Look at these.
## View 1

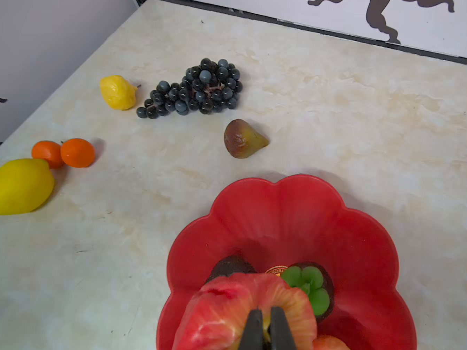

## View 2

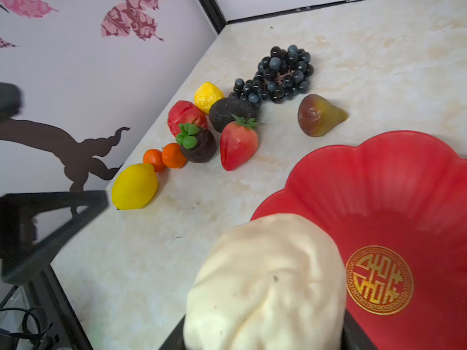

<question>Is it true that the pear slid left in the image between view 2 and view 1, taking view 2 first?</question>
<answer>Yes.</answer>
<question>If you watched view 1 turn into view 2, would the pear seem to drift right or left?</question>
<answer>Right.</answer>
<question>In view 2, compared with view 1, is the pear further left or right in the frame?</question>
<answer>Right.</answer>
